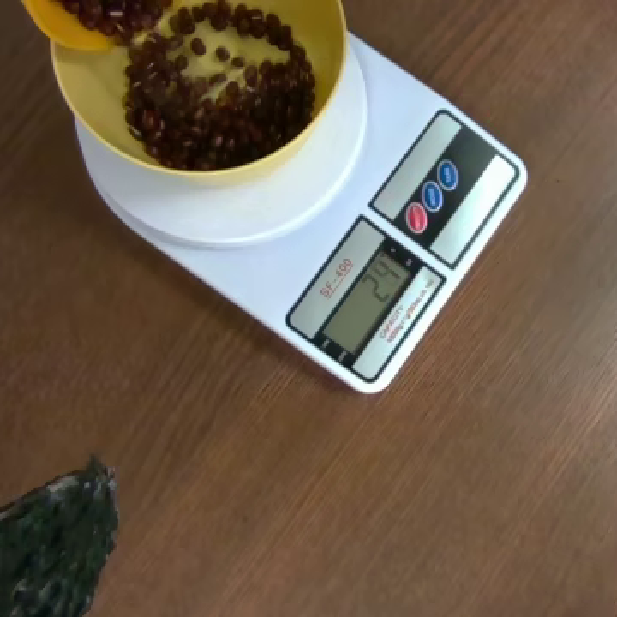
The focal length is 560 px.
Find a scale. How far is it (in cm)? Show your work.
Location: (336, 245)
Edge pixels: (211, 285), (376, 54)
Apparent size = √((376 - 211)² + (285 - 54)²) = 284 px
Physical size ≈ 15.0 cm
Distance from the camera = focal length × physical size / apparent size = 560 × 15.0 / 284 = 29.6 cm
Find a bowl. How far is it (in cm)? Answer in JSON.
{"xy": [89, 71], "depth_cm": 22.9}
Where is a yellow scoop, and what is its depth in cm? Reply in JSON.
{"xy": [59, 24], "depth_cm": 21.7}
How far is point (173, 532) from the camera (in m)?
0.282
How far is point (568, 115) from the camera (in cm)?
32.5
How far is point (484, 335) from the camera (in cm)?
30.5
